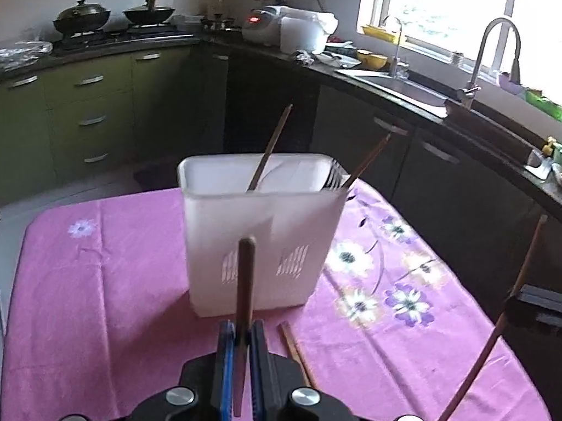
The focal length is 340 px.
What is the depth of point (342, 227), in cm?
50.0
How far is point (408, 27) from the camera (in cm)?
127.7
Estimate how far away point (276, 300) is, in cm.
36.5
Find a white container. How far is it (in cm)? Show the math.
Location: (293, 219)
Opposite edges: (185, 238), (337, 223)
Span in the image = √((337 − 185)² + (238 − 223)²) = 153 px
Physical span ≈ 13.6 cm
Distance = focal length × physical span ÷ span in the image = 340 × 13.6 ÷ 153 = 30.2 cm
